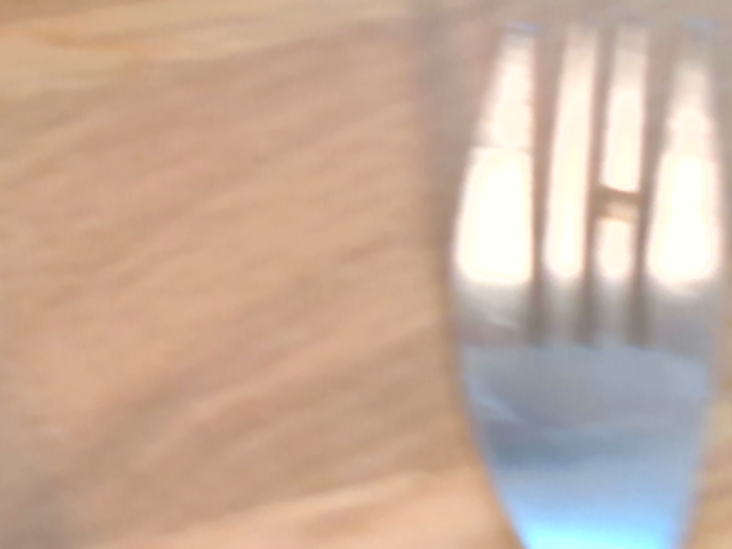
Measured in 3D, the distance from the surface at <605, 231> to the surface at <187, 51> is 2 inches.
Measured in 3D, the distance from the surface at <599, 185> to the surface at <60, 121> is 2 inches.
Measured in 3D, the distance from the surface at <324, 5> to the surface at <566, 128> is 1 inch.
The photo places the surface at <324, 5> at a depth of 6 inches.
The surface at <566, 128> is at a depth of 6 inches.
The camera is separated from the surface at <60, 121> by 6 inches.
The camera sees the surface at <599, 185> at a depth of 6 inches.
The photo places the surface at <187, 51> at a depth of 6 inches.
